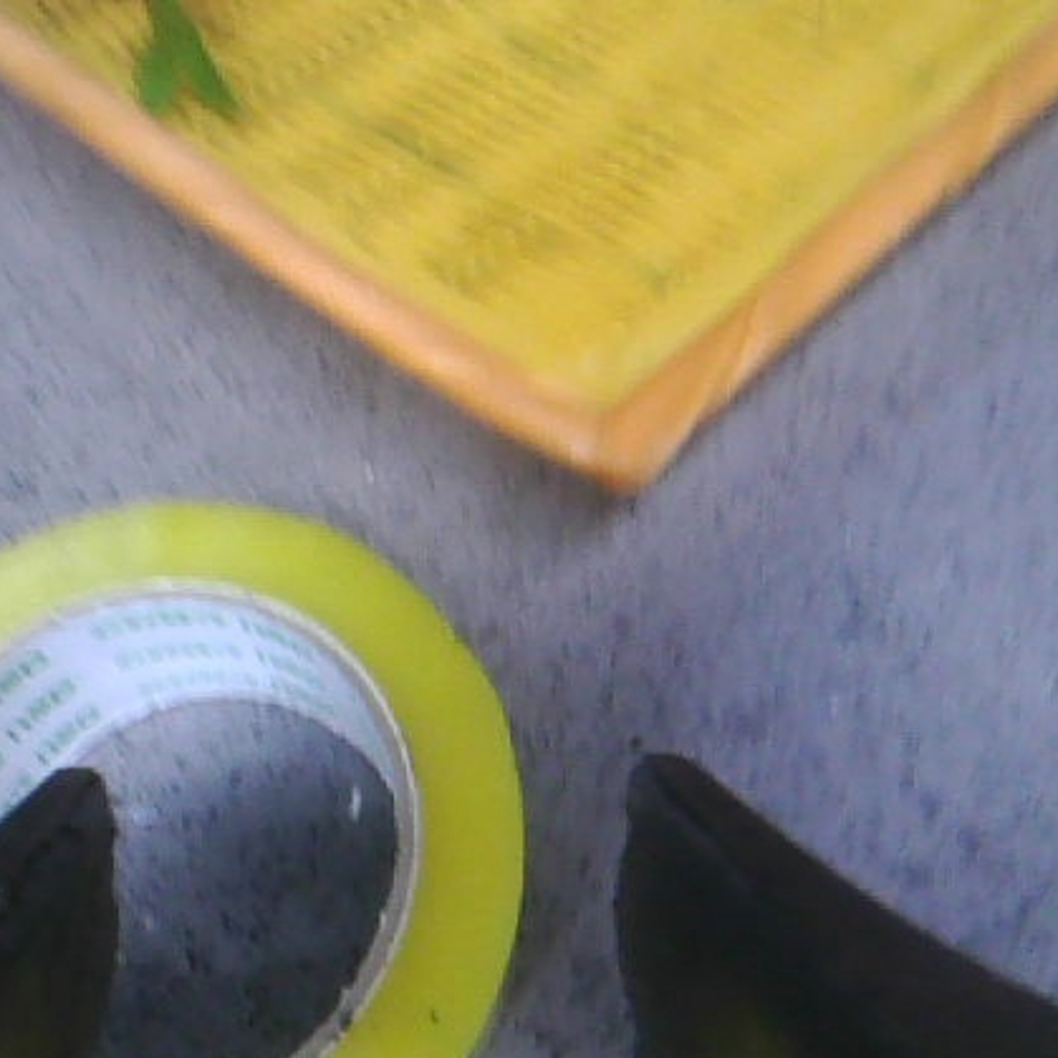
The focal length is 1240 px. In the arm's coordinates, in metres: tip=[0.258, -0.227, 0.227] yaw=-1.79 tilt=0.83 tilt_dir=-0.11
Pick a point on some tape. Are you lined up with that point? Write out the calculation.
Tape: pixel (119, 617)
Where the gripper would land if lowered straight down: (384, 994)
Gap right in the image ≈ -0.045 m
Gap up in the image ≈ 0.060 m
Image right, in the arm's axes = (cos(yaw), sin(yaw)) = (cos(-1.79), sin(-1.79)) = (-0.217, -0.976)
Image up, in the arm's axes = (-sin(yaw), cos(yaw)) = (0.976, -0.217)
Move = gap right × image right + gap up × image up = -0.045 × (-0.217, -0.976) + 0.060 × (0.976, -0.217) = (0.068, 0.031) m
New position = tip + move = (0.258, -0.227) + (0.068, 0.031) = (0.326, -0.196) m
Distance to move = √(0.068² + 0.031²) = 0.075 m
Lined up (within 0.02 m)? 0.075 ≥ 0.02, so no
